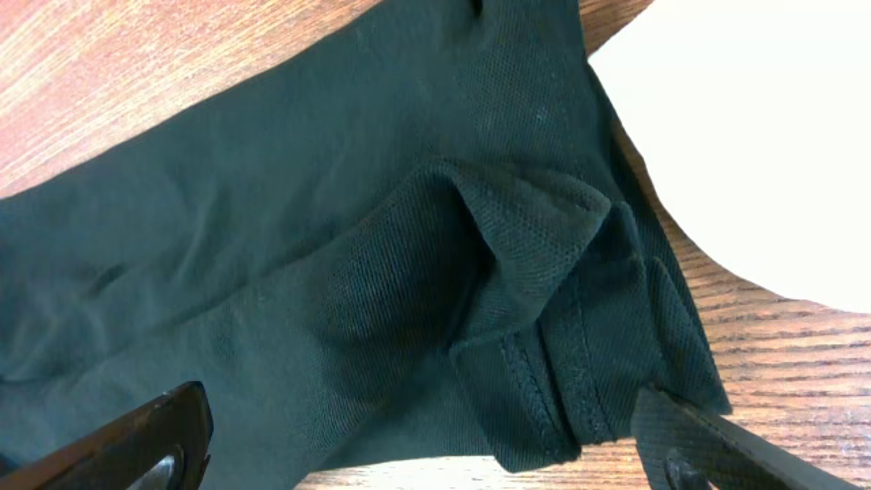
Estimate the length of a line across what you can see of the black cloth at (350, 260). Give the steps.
Real size ~ 15.4 cm
Edge pixels: (334, 34), (366, 462)
Size in pixels = sqrt((366 - 334)**2 + (462 - 34)**2) = 429 px
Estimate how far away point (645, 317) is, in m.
0.107
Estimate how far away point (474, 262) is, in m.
0.125
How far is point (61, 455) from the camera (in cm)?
6.2
